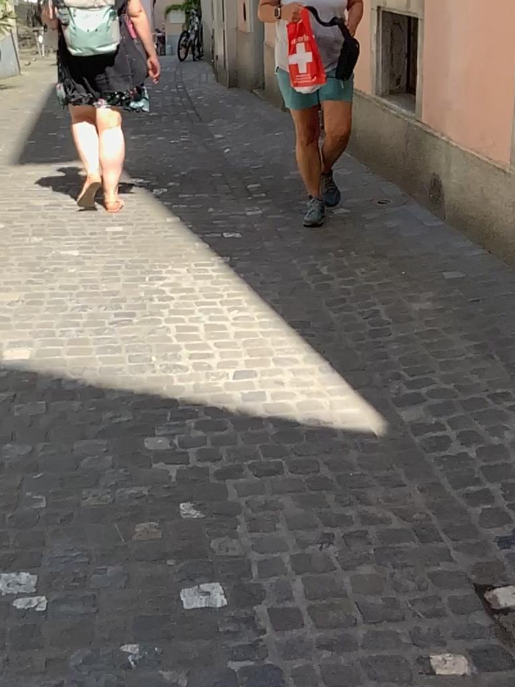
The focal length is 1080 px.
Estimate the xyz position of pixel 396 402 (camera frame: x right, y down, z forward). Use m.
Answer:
(0.44, 0.19, 3.44)

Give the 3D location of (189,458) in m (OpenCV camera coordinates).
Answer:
(-0.19, 0.32, 3.05)

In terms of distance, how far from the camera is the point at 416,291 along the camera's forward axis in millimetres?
4374

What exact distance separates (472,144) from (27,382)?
2.27 m

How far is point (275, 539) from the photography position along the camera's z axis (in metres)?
2.65

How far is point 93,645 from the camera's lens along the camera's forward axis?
2241 mm

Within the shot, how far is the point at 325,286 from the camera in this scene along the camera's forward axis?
14.8 feet

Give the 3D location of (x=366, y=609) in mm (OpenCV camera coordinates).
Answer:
(235, 577, 2390)

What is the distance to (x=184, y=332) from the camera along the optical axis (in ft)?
13.3

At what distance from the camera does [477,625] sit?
92.0 inches

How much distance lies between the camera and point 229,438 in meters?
3.19

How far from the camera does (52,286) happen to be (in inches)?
179

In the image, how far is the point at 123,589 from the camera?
7.99 ft
